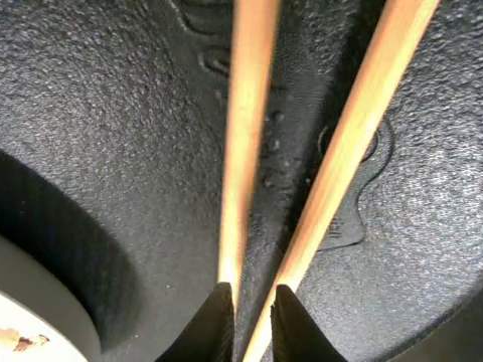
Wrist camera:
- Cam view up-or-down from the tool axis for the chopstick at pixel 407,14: Up.
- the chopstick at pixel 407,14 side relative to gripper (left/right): Right.
